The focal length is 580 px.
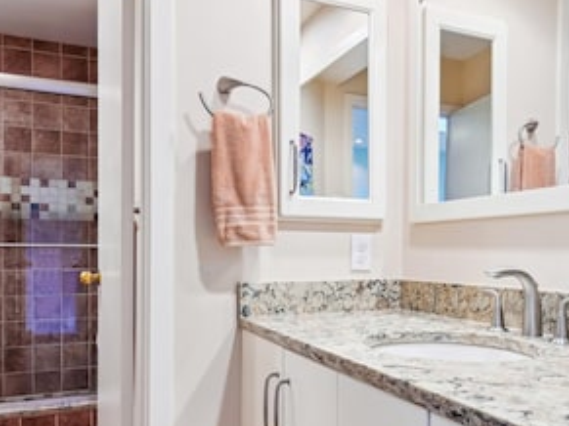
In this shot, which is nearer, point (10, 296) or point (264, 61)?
point (264, 61)

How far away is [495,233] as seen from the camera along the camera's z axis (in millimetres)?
1517

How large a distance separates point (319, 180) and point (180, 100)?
0.47 m

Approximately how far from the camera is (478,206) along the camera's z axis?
5.14 feet

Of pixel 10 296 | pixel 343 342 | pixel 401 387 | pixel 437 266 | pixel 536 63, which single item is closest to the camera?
pixel 401 387

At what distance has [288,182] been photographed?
5.75ft

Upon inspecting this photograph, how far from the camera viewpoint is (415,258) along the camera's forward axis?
185 centimetres

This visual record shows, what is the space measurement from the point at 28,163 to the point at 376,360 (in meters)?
3.25

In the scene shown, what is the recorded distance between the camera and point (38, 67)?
3744 millimetres

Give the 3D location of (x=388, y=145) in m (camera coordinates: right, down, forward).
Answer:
(0.35, -0.22, 1.91)

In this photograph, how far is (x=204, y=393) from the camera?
1.66 meters

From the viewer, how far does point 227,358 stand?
5.53 feet

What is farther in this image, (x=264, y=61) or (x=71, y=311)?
(x=71, y=311)

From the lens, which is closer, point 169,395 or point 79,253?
point 169,395

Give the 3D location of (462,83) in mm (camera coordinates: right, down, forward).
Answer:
(535, -384, 1687)

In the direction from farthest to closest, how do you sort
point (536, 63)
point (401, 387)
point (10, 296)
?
point (10, 296) > point (536, 63) > point (401, 387)

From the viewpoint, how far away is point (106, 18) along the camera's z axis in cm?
214

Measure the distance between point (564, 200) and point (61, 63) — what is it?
3.33 m

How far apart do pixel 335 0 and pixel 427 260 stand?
0.87 meters

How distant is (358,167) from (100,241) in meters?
0.99

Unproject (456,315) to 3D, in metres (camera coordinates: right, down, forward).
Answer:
(0.51, 0.30, 1.63)

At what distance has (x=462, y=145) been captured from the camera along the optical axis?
66.4 inches

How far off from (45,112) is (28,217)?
25.5 inches
